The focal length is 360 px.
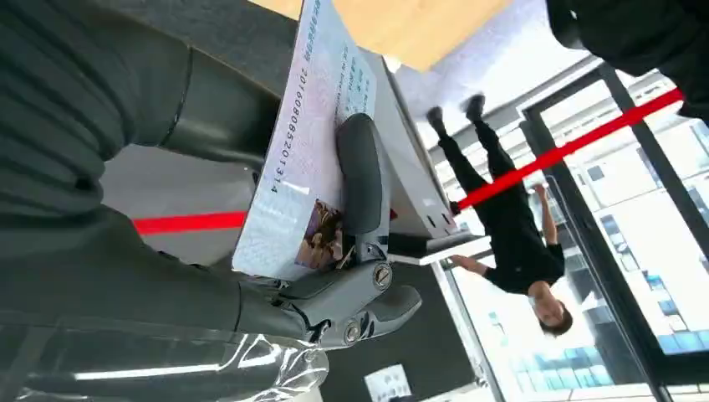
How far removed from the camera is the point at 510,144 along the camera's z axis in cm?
362.2

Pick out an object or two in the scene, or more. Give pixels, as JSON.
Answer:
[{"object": "card", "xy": [303, 146]}]

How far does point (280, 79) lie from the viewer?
1816 millimetres
